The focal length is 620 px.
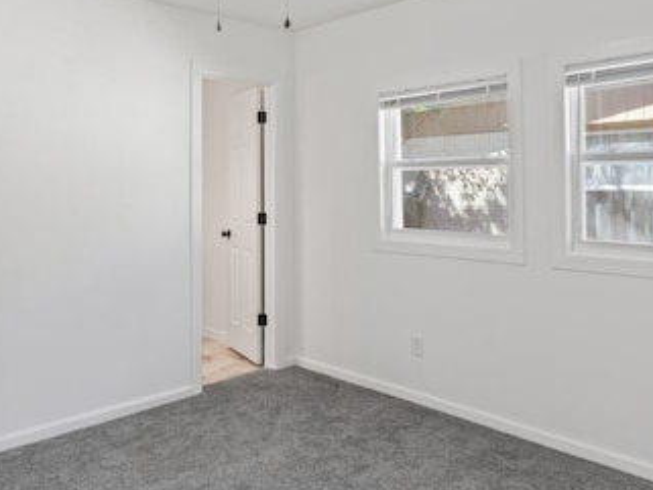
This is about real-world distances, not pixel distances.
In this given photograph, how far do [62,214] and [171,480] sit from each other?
151 cm

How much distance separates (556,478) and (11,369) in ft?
8.94

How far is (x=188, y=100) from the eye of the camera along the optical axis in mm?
3888

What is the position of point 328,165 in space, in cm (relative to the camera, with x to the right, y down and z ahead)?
(1, -57, 433)

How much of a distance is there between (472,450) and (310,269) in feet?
5.76

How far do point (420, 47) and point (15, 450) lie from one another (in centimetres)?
314

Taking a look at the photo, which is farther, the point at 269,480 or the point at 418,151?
the point at 418,151

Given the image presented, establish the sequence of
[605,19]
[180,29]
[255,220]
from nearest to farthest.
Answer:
[605,19] < [180,29] < [255,220]

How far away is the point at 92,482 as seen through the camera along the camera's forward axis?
9.67 ft

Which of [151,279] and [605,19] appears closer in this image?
[605,19]

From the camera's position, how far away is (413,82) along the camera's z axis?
3.76 meters

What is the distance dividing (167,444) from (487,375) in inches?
69.1

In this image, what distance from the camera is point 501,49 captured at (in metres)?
3.32

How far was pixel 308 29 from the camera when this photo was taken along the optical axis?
14.4ft

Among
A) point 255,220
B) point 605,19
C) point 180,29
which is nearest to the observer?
point 605,19

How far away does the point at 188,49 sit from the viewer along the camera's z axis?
12.7 ft

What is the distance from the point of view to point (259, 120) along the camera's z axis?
4515 millimetres

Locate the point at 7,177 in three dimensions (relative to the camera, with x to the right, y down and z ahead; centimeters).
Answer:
(-166, -36, 318)

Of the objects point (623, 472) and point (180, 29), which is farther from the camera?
point (180, 29)

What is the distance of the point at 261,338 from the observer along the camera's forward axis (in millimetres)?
4698

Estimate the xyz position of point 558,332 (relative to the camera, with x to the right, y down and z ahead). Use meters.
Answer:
(1.17, 0.42, 3.26)

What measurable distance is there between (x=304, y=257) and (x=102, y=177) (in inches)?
63.4

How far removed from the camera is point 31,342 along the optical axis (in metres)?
3.35
